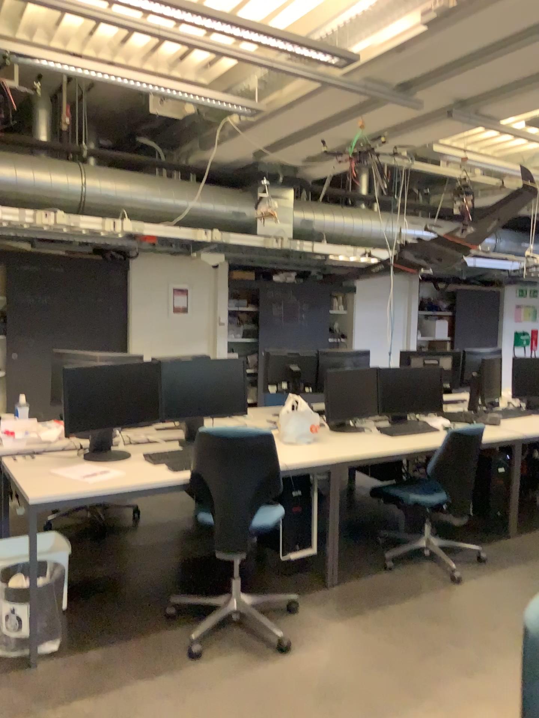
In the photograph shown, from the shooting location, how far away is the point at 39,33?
10.9 ft

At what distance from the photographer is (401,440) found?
3.73 m

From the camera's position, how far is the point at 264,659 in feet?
8.57

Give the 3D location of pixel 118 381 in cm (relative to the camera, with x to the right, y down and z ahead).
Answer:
(-81, 13, 319)

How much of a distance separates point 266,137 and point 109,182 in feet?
4.30

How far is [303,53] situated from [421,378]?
2462 millimetres

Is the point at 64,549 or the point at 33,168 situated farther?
the point at 33,168

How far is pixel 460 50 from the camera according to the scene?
2.95m

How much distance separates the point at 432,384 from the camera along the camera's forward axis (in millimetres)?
4527

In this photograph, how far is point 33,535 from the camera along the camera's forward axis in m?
3.09

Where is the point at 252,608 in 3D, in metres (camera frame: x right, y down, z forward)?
(-0.09, 1.27, 3.01)

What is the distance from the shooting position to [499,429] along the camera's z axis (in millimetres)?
4281

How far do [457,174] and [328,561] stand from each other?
2.55 meters

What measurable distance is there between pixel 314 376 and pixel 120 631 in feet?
8.36

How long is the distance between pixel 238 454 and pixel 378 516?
218 centimetres

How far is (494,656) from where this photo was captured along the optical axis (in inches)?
105

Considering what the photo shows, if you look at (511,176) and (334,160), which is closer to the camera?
(511,176)

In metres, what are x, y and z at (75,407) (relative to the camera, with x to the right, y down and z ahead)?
(-0.98, 0.25, 3.01)

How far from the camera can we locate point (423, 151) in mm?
4188

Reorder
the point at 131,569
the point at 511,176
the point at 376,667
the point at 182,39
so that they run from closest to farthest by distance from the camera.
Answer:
the point at 376,667, the point at 182,39, the point at 131,569, the point at 511,176

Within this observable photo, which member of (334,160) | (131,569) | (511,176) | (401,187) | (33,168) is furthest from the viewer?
(334,160)

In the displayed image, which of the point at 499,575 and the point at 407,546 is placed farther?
the point at 407,546

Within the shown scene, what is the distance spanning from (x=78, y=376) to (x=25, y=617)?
3.69ft
